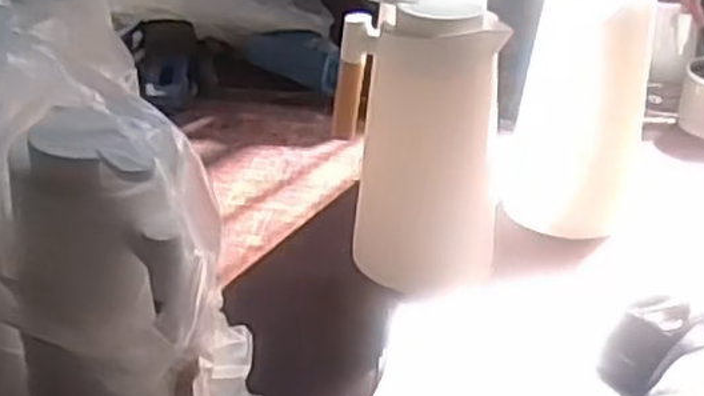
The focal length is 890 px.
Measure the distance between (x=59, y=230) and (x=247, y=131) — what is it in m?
0.590

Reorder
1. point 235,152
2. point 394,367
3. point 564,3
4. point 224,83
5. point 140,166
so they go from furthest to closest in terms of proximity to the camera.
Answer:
point 224,83
point 235,152
point 564,3
point 394,367
point 140,166

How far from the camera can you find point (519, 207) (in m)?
0.908

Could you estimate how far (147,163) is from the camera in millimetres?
476

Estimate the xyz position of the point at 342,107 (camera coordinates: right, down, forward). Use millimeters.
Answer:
(-9, -84, 838)

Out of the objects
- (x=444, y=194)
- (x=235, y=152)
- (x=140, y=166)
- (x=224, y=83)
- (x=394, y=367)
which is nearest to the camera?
(x=140, y=166)

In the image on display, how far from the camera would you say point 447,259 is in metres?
0.801

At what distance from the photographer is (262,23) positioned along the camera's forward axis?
1.422 metres

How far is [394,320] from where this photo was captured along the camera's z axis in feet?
2.471

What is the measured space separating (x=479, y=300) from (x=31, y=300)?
0.422 meters

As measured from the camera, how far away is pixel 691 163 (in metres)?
1.061

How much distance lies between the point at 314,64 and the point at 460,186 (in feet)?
1.270

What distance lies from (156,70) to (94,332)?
72.8 cm

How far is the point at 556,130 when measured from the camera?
34.83 inches

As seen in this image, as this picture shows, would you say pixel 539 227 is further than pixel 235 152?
No

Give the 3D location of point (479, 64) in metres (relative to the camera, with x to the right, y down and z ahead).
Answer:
(0.106, -0.111, 0.749)

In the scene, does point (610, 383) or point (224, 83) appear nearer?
point (610, 383)

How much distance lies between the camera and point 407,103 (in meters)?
0.769

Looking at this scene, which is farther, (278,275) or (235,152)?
(235,152)

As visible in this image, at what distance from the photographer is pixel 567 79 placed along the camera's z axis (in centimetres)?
87.3

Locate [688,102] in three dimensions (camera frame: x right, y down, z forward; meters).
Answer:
(0.424, -0.120, 1.125)

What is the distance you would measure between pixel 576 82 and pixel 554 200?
0.118 meters

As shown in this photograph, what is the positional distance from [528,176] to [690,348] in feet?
0.824
